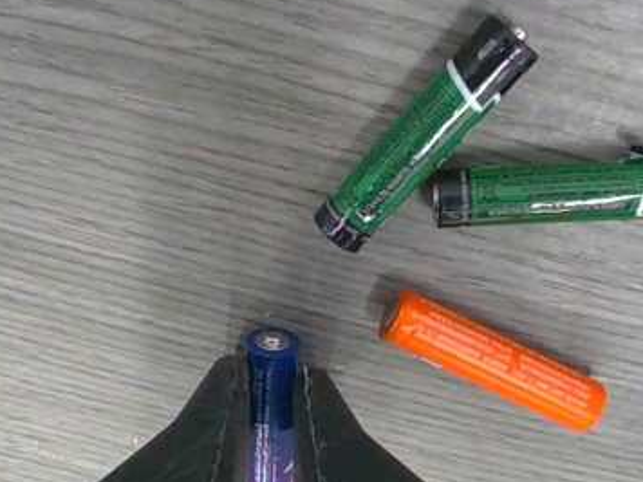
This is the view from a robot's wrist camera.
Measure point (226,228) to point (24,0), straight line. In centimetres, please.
approx 5.0 cm
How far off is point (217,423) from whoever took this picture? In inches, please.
Looks like 4.2 in.
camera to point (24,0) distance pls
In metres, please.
That's 0.126 m.
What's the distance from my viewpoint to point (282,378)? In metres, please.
It's 0.141 m away.
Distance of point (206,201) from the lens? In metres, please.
Point (206,201) sits about 0.138 m away.
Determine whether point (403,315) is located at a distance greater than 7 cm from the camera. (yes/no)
yes
